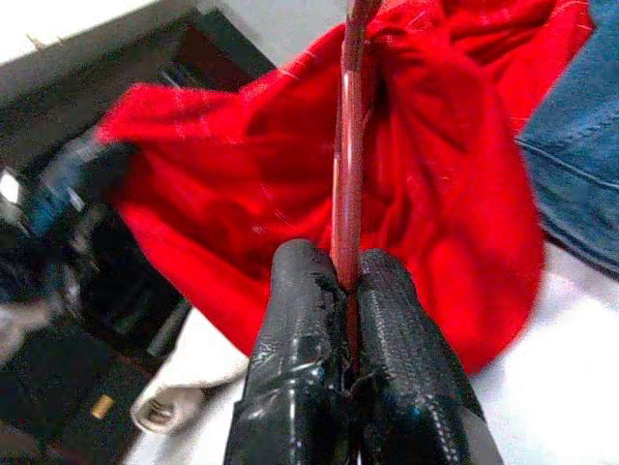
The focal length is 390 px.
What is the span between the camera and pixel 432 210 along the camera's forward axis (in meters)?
0.221

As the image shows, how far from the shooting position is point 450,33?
281 mm

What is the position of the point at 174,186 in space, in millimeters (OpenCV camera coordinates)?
(-81, -26, 232)

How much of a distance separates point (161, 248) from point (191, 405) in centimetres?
28.1

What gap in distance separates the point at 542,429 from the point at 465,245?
85 mm

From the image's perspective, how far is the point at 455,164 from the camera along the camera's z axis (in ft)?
0.689

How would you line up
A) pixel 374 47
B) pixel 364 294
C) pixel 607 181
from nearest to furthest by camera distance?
pixel 364 294, pixel 607 181, pixel 374 47

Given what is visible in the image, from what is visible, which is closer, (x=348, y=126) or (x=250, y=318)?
(x=348, y=126)

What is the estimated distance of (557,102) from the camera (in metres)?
0.214

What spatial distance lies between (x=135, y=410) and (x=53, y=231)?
0.314m

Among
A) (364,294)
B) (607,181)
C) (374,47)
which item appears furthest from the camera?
(374,47)

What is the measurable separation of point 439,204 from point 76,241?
211 mm

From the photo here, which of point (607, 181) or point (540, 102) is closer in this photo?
point (607, 181)

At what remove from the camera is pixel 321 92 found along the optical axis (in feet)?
0.723

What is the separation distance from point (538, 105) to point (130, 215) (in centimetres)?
25.0

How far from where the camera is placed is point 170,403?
0.442m

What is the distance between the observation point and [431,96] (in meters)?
0.211

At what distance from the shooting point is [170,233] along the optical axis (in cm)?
23.2

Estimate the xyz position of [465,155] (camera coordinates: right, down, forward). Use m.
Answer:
(0.083, -0.039, 0.206)

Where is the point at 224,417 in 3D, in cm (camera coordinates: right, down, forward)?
(-8.2, 18.2, 37.6)

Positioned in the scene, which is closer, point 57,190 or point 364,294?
point 364,294

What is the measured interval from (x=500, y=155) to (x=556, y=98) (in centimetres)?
6.1

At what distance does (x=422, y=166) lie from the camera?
22.6 centimetres
